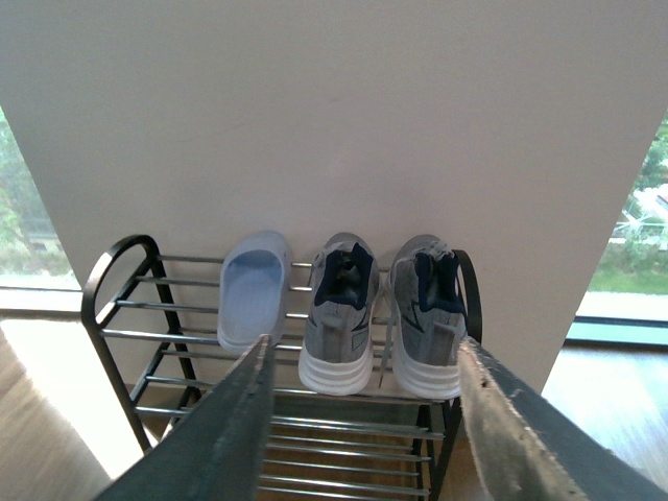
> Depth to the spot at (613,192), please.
22.2 inches
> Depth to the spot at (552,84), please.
19.3 inches
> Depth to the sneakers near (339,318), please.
15.9 inches
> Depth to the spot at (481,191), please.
22.6 inches
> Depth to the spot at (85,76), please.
20.9 inches
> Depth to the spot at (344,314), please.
15.9 inches
